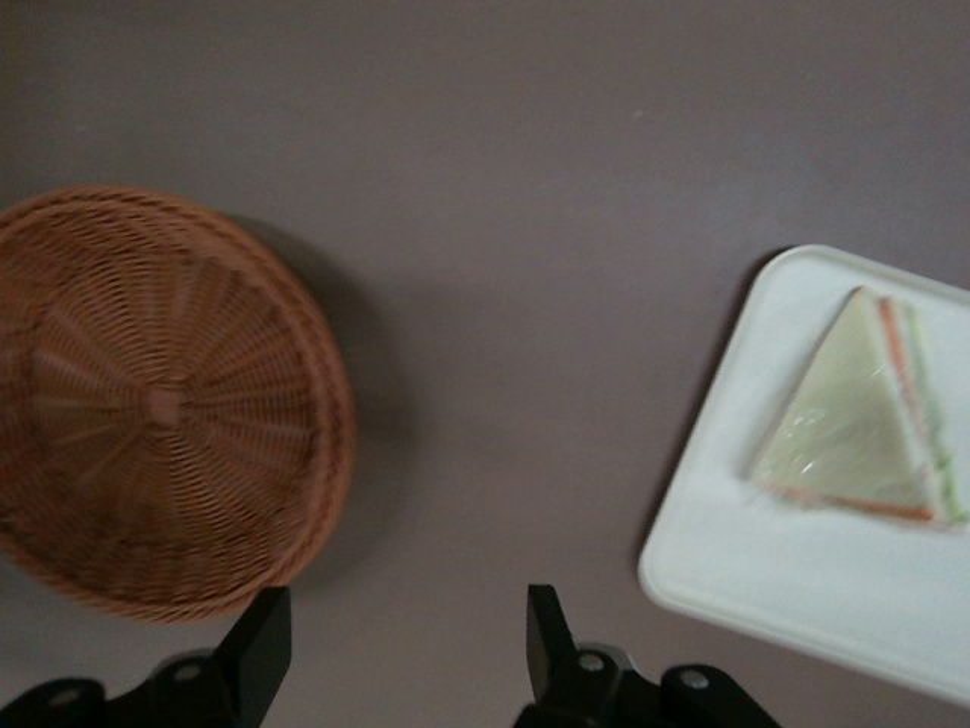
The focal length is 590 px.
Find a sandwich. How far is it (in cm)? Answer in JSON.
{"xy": [855, 425], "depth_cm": 39.2}
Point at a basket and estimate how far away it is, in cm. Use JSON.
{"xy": [153, 402], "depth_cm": 41.6}
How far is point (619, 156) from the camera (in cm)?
37.3
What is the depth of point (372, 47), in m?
0.372
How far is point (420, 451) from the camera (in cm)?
42.3
